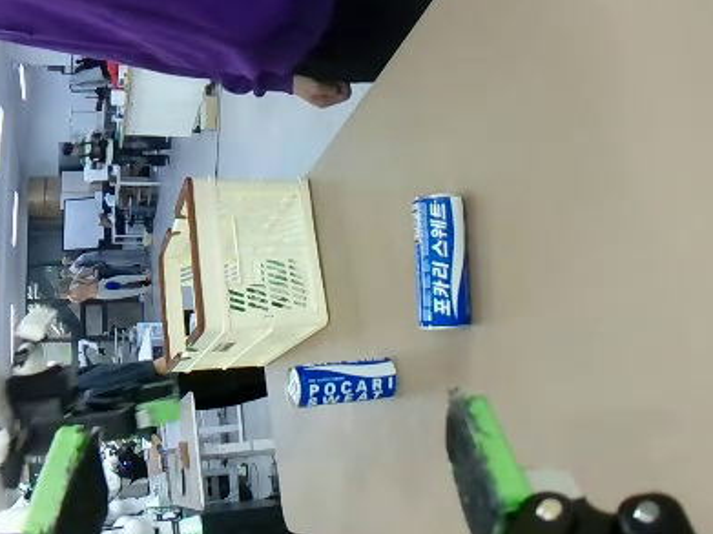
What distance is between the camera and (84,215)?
4626mm

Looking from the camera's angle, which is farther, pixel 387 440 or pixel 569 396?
pixel 387 440

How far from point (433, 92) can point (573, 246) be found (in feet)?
0.822

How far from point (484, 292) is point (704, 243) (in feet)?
0.775

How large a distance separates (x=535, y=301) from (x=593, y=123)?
0.492 feet

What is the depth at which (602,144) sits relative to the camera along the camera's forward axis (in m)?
0.452

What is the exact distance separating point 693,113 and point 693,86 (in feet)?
0.057

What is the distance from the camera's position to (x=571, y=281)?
0.486 m

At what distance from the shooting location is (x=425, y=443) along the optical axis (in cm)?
67.3

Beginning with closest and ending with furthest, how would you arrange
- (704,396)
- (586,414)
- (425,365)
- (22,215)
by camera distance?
(704,396)
(586,414)
(425,365)
(22,215)

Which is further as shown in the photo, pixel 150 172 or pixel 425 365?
pixel 150 172

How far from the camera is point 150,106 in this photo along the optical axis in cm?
327.5

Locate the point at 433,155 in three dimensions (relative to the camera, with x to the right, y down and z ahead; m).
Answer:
(0.078, -0.111, 0.659)

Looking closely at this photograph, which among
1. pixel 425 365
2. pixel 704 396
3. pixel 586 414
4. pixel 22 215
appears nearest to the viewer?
pixel 704 396

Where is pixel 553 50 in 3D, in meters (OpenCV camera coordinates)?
(0.159, -0.169, 0.493)

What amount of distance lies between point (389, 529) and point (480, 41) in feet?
1.768

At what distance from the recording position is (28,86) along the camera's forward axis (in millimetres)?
4495

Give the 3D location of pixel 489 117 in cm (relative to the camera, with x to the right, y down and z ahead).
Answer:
(12.0, -13.1, 57.2)

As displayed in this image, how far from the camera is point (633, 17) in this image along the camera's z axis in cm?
41.4

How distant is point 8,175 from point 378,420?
449.2 cm

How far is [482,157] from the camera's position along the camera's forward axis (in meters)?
0.586

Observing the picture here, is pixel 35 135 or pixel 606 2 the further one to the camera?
pixel 35 135

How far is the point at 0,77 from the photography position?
4.390 m
